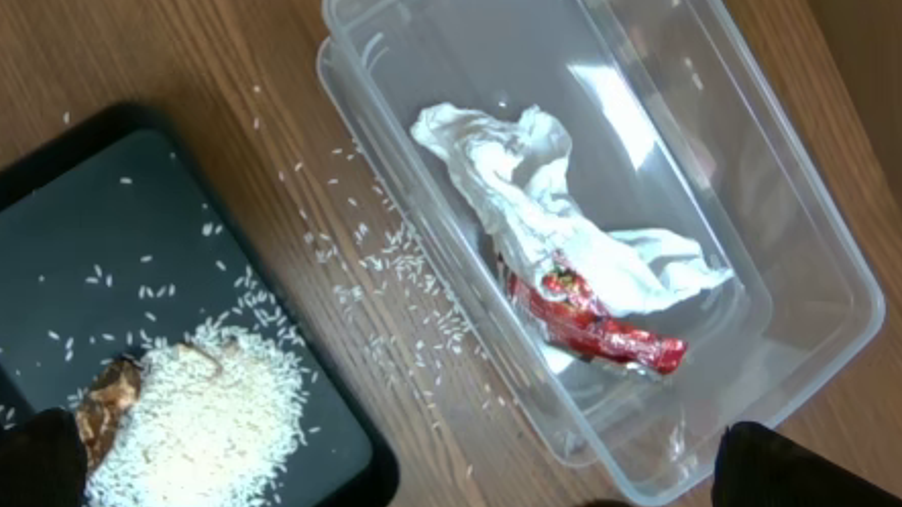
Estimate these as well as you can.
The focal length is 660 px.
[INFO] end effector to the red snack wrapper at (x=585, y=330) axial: 26.0 centimetres
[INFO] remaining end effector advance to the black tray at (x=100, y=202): 27.6 centimetres
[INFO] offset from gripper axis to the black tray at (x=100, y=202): 17.6 centimetres to the left, then 9.0 centimetres down
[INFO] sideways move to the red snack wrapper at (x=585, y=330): 11.0 centimetres to the right
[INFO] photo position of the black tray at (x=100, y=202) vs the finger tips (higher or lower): higher
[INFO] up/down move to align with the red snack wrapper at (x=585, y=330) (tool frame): 16.8 centimetres down
